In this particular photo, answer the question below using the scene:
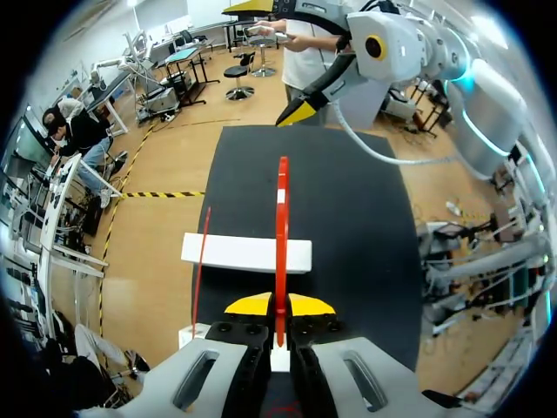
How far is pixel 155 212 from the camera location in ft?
4.341

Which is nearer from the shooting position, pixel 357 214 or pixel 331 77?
pixel 331 77

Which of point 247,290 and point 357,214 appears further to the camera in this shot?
point 357,214

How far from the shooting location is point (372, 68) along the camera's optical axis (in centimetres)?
13.0

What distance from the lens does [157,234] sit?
1252 millimetres

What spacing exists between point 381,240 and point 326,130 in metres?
0.452

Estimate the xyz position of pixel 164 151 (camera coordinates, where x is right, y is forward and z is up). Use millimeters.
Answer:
(-1252, 1572, 670)

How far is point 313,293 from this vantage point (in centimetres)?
43.5

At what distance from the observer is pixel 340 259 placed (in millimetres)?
471

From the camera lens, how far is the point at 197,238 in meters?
0.368

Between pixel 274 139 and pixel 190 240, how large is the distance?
0.446 meters

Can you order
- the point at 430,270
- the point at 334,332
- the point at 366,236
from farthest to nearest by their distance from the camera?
the point at 430,270 → the point at 366,236 → the point at 334,332

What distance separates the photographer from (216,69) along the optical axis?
2313 millimetres

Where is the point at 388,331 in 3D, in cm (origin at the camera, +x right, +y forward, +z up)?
(30.4, 38.8, -33.4)

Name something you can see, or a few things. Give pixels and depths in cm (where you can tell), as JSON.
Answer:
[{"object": "red tape", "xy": [281, 209]}, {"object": "white block", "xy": [247, 252], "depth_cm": 36.1}]

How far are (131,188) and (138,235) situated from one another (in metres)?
0.562

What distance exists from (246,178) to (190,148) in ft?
4.648

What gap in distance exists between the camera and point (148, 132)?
170.7cm
